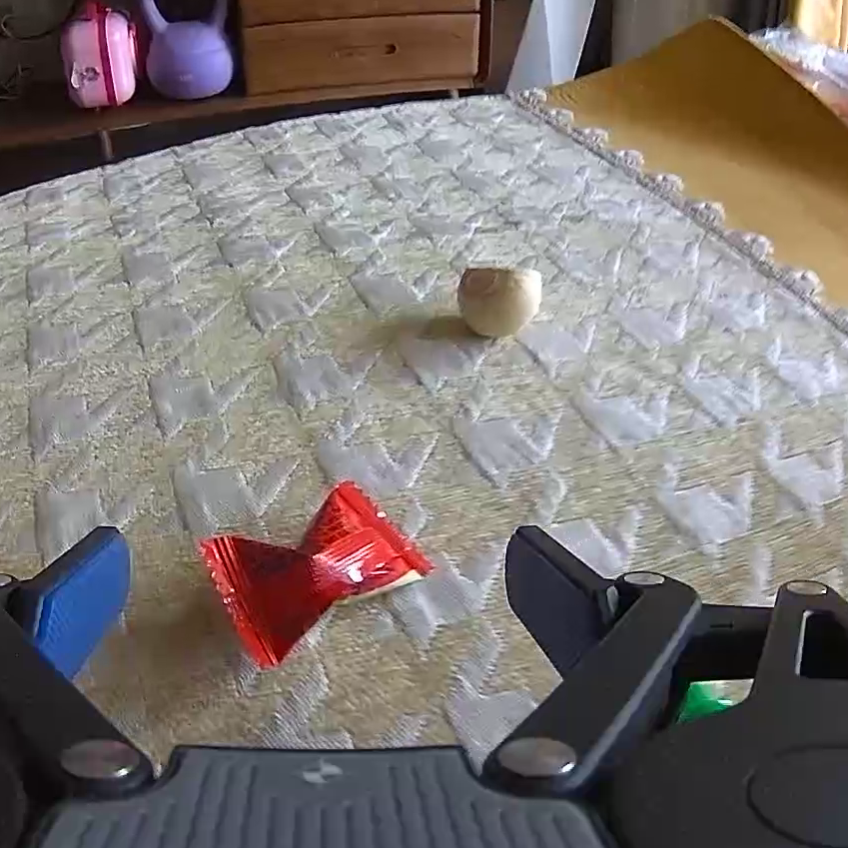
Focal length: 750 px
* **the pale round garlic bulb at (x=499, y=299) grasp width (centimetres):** 3.0
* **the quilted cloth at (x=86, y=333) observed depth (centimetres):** 28.2
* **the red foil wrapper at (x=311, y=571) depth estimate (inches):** 6.6
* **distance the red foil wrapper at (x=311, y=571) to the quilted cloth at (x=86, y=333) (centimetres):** 15.6
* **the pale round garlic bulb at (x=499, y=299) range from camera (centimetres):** 25.7
